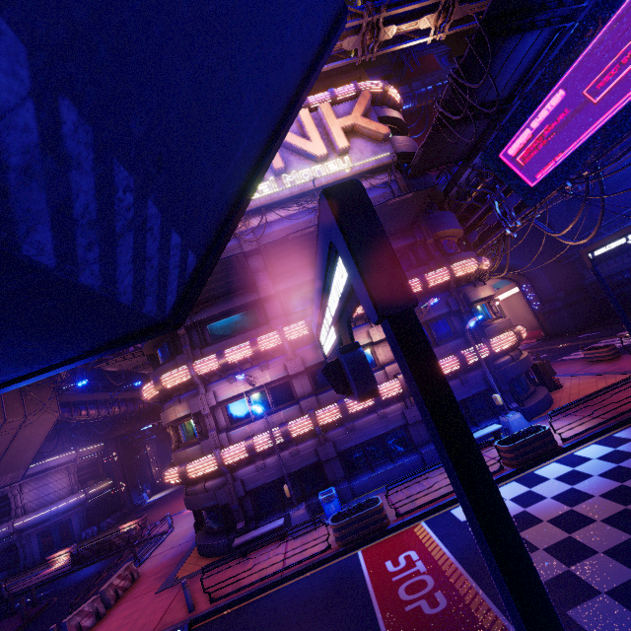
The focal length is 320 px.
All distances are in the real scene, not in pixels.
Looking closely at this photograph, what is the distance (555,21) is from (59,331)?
1917cm

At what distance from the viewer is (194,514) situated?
18.5 m

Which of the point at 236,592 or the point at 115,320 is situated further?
the point at 236,592

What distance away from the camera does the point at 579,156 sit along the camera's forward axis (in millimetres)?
14789

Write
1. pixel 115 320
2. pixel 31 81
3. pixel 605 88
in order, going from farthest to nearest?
1. pixel 605 88
2. pixel 115 320
3. pixel 31 81

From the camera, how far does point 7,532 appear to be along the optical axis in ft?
98.4

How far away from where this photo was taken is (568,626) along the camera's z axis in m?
6.27

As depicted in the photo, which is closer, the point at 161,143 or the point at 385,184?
the point at 161,143

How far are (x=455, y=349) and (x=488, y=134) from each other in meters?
12.4

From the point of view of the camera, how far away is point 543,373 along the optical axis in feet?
67.3

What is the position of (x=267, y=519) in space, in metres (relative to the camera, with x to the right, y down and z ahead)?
(-2.41, 10.25, 15.88)

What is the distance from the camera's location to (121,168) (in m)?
1.99

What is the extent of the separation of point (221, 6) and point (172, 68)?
2.18 feet

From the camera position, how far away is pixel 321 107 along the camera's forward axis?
19094mm

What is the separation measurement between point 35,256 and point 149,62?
4.29ft

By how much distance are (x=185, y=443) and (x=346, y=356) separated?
1671 centimetres

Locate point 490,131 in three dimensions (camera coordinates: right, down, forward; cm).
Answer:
(986, -1036, 1778)

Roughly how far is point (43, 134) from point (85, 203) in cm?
41

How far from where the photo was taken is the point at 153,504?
122ft

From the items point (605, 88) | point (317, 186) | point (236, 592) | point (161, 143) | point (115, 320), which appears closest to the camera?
point (161, 143)

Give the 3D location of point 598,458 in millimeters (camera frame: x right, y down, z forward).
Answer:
(10269, 5197, 11430)

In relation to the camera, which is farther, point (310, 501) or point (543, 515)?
point (310, 501)

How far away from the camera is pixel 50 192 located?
164 cm
